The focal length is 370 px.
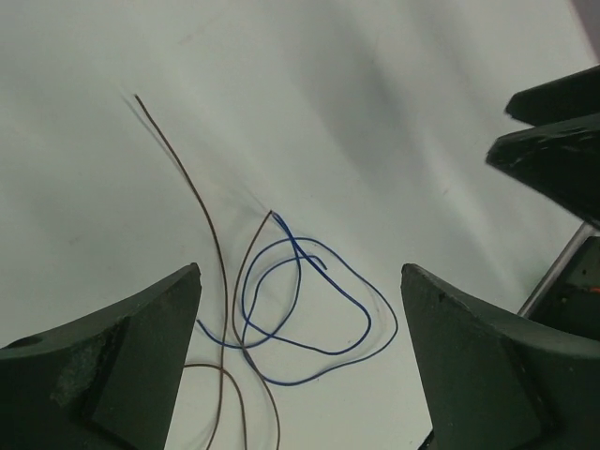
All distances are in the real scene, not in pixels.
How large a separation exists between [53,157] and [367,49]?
24.4 centimetres

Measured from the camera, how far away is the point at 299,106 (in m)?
0.281

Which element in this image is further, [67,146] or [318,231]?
[318,231]

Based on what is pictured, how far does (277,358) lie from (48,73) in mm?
243

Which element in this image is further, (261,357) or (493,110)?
(493,110)

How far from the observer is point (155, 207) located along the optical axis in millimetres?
243

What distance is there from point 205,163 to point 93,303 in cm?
11.6

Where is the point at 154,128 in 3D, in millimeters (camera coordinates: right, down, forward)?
(-99, -66, 241)

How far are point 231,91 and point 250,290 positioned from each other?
14.4 cm

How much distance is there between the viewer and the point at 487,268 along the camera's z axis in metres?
0.370

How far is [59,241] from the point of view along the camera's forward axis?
0.730 ft

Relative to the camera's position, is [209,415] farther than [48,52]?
Yes

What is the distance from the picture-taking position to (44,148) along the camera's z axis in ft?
0.714

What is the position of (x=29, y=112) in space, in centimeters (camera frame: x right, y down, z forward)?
(-16.2, -6.8, 21.4)

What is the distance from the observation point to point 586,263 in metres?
0.416

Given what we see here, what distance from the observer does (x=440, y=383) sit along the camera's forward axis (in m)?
0.108

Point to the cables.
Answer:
(281, 291)

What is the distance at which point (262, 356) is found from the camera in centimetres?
27.7
